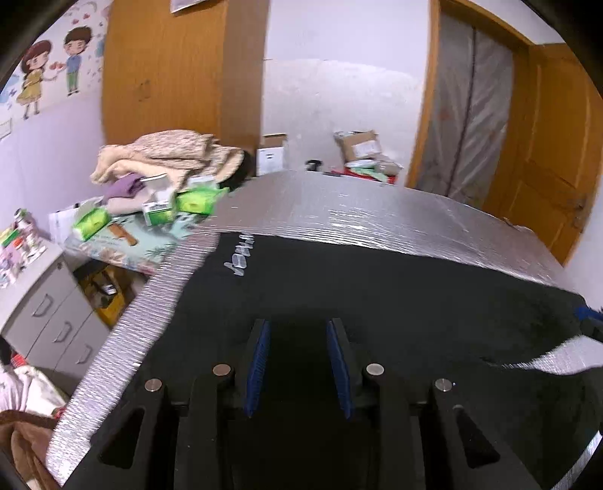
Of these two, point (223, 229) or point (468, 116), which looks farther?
point (468, 116)

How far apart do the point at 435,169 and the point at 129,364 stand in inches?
73.99

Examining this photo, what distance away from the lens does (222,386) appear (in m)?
0.071

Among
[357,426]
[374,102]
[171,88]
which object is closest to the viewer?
[357,426]

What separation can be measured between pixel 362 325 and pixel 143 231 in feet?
2.039

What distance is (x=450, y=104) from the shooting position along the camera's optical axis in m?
1.064

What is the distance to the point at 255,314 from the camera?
0.182 m

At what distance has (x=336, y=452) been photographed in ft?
0.357

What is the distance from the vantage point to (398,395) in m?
0.063

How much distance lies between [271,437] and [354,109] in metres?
1.441

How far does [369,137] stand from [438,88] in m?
0.767

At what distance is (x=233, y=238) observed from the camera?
0.262 metres

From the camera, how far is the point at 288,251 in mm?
259

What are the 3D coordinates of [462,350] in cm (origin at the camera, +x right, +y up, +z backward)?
(15.3, -8.1, -16.6)

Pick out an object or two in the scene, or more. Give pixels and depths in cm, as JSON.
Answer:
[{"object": "silver foil mat", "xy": [377, 211], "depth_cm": 39.2}]

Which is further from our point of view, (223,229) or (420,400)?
(223,229)

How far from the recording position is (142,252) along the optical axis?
0.472 meters

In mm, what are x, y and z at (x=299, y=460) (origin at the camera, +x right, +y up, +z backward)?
(0, -121, -104)
